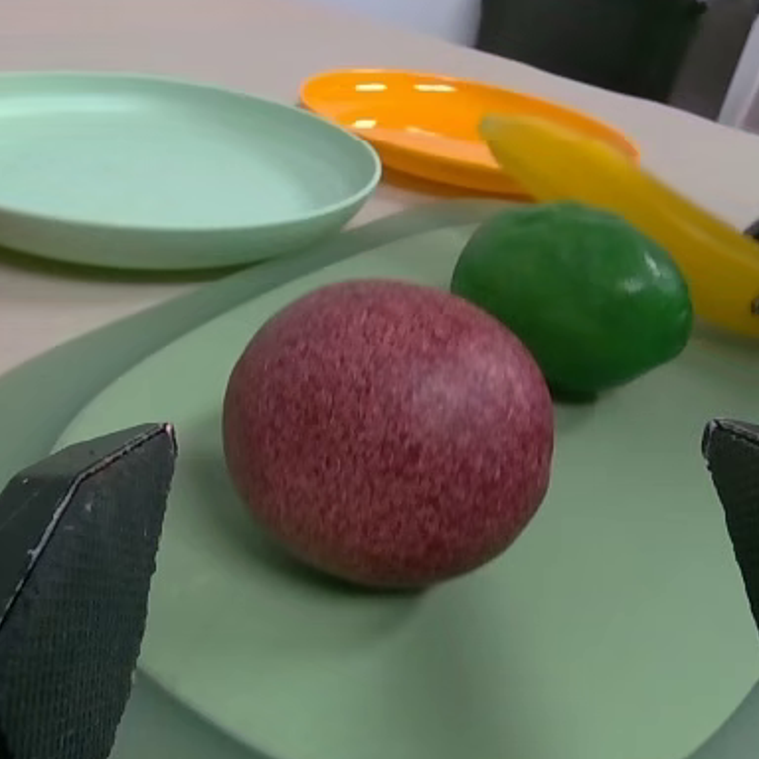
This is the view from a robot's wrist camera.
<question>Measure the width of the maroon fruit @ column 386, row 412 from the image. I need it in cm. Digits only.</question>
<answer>5.8</answer>
